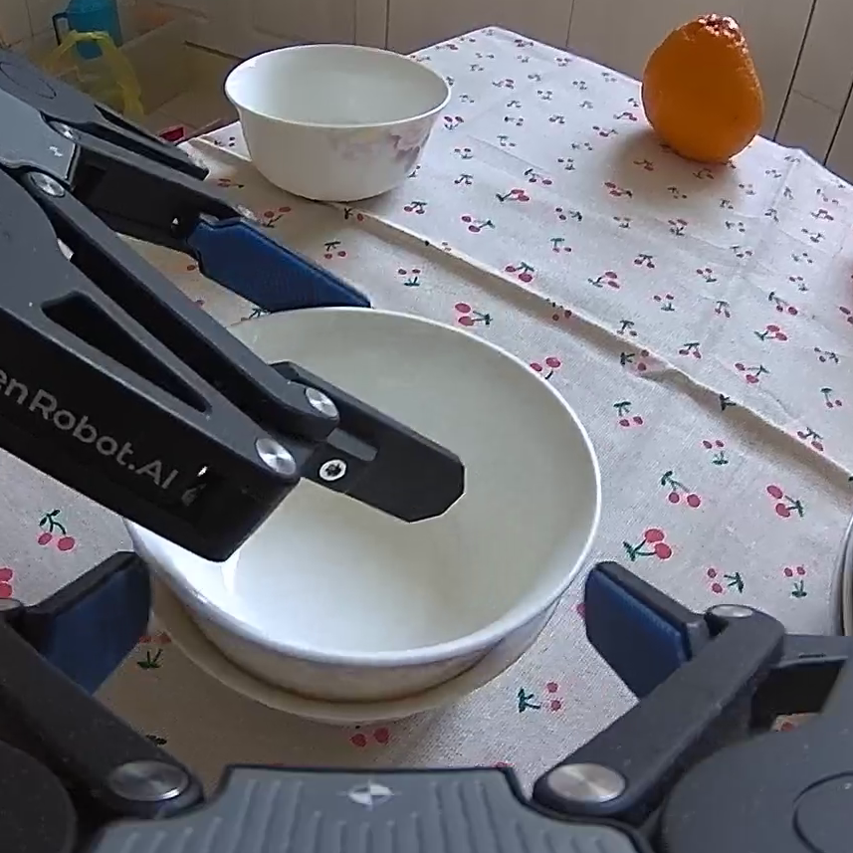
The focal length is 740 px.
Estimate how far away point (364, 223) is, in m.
0.357
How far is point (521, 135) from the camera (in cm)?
43.0
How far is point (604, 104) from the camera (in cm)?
47.7
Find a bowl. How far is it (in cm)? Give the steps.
Position in the image: (292, 96)
Opposite edges: (240, 122), (433, 122)
Size in the image = 433 - 240 = 193 px
Physical size ≈ 9.0 cm
Depth = focal length · physical size / size in the image = 740 · 9.0 / 193 = 34.5 cm
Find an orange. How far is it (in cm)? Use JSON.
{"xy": [701, 83], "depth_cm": 38.8}
